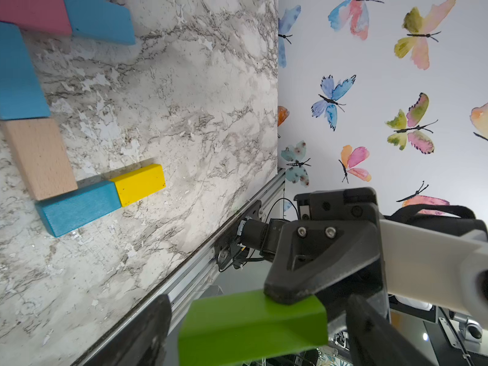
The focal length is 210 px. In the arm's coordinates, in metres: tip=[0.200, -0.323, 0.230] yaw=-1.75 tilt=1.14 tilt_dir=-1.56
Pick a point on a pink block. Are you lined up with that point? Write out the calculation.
Pink block: pixel (16, 12)
Going straight down, the gripper lands at: (257, 302)
Gap right in the image: about 0.015 m, after correcting for the viewing angle (in raw pixels, the point is left of the landing spot)
Gap up in the image: about 0.144 m
Image right, in the arm's axes = (cos(yaw), sin(yaw)) = (cos(-1.75), sin(-1.75)) = (-0.178, -0.984)
Image up, in the arm's axes = (-sin(yaw), cos(yaw)) = (0.984, -0.178)
Move = gap right * image right + gap up * image up = 0.015 * (-0.178, -0.984) + 0.144 * (0.984, -0.178) = (0.139, -0.040) m
Goal = tip + move = (0.200, -0.323) + (0.139, -0.040) = (0.339, -0.363) m
Distance to move = sqrt(0.139^2 + (-0.040)^2) = 0.145 m
Lined up (within 0.02 m)? 0.145 >= 0.02, so no
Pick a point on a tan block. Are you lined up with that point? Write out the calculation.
Tan block: pixel (41, 159)
Going straight down, the gripper lands at: (257, 302)
Gap right in the image: about 0.007 m, after correcting for the viewing angle (in raw pixels, the point is left of the landing spot)
Gap up in the image: about 0.048 m
Image right, in the arm's axes = (cos(yaw), sin(yaw)) = (cos(-1.75), sin(-1.75)) = (-0.178, -0.984)
Image up, in the arm's axes = (-sin(yaw), cos(yaw)) = (0.984, -0.178)
Move = gap right * image right + gap up * image up = 0.007 * (-0.178, -0.984) + 0.048 * (0.984, -0.178) = (0.046, -0.015) m
Goal = tip + move = (0.200, -0.323) + (0.046, -0.015) = (0.246, -0.338) m
Distance to move = sqrt(0.046^2 + (-0.015)^2) = 0.048 m
Lined up (within 0.02 m)? 0.048 >= 0.02, so no
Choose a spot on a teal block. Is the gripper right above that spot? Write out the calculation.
Teal block: pixel (79, 208)
Going straight down, the gripper lands at: (257, 302)
Gap right in the image: about 0.023 m, after correcting for the viewing angle (in raw pixels, the point is left of the landing spot)
Gap up in the image: about 0.000 m
Image right, in the arm's axes = (cos(yaw), sin(yaw)) = (cos(-1.75), sin(-1.75)) = (-0.178, -0.984)
Image up, in the arm's axes = (-sin(yaw), cos(yaw)) = (0.984, -0.178)
Move = gap right * image right + gap up * image up = 0.023 * (-0.178, -0.984) + 0.000 * (0.984, -0.178) = (-0.004, -0.023) m
Goal = tip + move = (0.200, -0.323) + (-0.004, -0.023) = (0.196, -0.346) m
Distance to move = sqrt((-0.004)^2 + (-0.023)^2) = 0.023 m
Lined up (within 0.02 m)? 0.023 >= 0.02, so no
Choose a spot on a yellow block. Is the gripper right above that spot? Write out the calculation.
Yellow block: pixel (138, 184)
Going straight down, the gripper lands at: (257, 302)
Gap right in the image: about 0.084 m, after correcting for the viewing angle (in raw pixels, the point is left of the landing spot)
Gap up in the image: about 0.006 m
Image right, in the arm's axes = (cos(yaw), sin(yaw)) = (cos(-1.75), sin(-1.75)) = (-0.178, -0.984)
Image up, in the arm's axes = (-sin(yaw), cos(yaw)) = (0.984, -0.178)
Move = gap right * image right + gap up * image up = 0.084 * (-0.178, -0.984) + 0.006 * (0.984, -0.178) = (-0.009, -0.084) m
Goal = tip + move = (0.200, -0.323) + (-0.009, -0.084) = (0.191, -0.407) m
Distance to move = sqrt((-0.009)^2 + (-0.084)^2) = 0.084 m
Lined up (within 0.02 m)? 0.084 >= 0.02, so no
